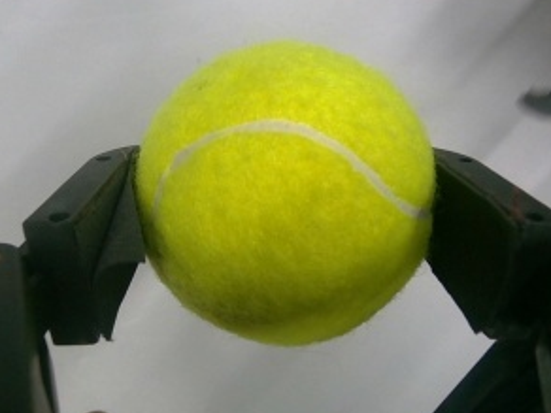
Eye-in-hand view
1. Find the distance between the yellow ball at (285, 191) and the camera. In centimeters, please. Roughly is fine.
8 centimeters.
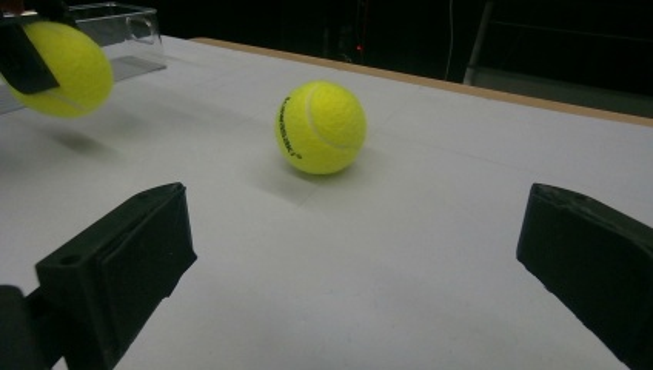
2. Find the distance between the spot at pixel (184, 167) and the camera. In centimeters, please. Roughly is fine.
26 centimeters.
